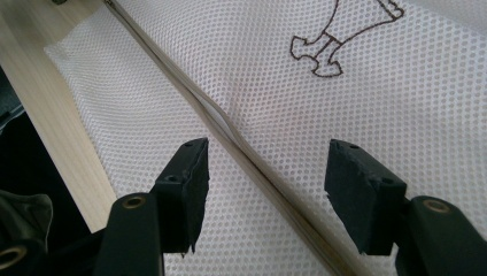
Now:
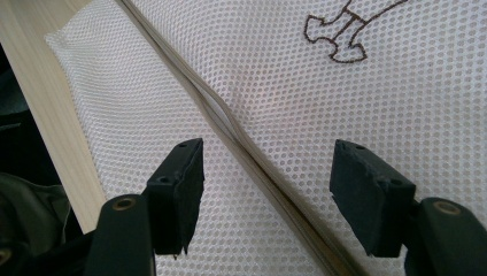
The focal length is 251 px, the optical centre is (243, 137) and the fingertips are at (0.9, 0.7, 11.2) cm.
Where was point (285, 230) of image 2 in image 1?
[284, 226]
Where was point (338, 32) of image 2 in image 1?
[318, 51]
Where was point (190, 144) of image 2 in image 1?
[195, 143]
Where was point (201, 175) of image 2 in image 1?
[207, 174]
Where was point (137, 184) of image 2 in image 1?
[145, 184]
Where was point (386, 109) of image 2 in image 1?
[359, 116]
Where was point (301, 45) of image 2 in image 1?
[288, 61]
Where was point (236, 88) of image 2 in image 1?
[232, 98]
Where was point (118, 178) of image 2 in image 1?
[128, 179]
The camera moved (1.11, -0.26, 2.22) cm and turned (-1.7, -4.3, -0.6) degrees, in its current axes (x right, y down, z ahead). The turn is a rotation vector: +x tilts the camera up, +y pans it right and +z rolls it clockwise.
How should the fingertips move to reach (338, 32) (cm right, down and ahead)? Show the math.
Same point in image 1: (318, 51)
Lens distortion: small
Corrected for the turn = (318, 51) rotated by (1.7, 4.3, 0.6) degrees = (341, 41)
Shift in y = 41 - 32 = 9 px, too small to triangulate
Depth ≈ 15.6 cm
Right of the camera = (x - centre x) · depth / focal length = (338 - 243) · 15.6 / 251 = 5.9 cm
Down from the camera = (y - centre y) · depth / focal length = (32 - 137) · 15.6 / 251 = -6.5 cm
From the fingertips = (right, down, depth) - fingertips = (5.9, -6.5, 15.6) - (0.9, 0.7, 11.2) = (5.0, -7.2, 4.4) cm
Between the fingers? no
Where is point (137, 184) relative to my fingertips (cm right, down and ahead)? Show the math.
Same point in image 1: (145, 184)
Lens distortion: small
Corrected for the turn = (145, 184) rotated by (1.7, 4.3, 0.6) degrees = (166, 174)
Shift in x = 166 - 137 = 29 px
Pixels from centre = 166 - 243 = -77 px
Depth = (focal length · move right - pixels from centre · move ahead) / shift = (251 · 1.11 - (-77) · 2.22) / 29 = (278.61 - (-170.94)) / 29 = 449.55 / 29 = 15.5 cm
Right of the camera = (x - centre x) · depth / focal length = (137 - 243) · 15.5 / 251 = -6.5 cm
Down from the camera = (y - centre y) · depth / focal length = (184 - 137) · 15.5 / 251 = 2.9 cm
From the fingertips = (right, down, depth) - fingertips = (-6.5, 2.9, 15.5) - (0.9, 0.7, 11.2) = (-7.4, 2.2, 4.3) cm
Between the fingers? no
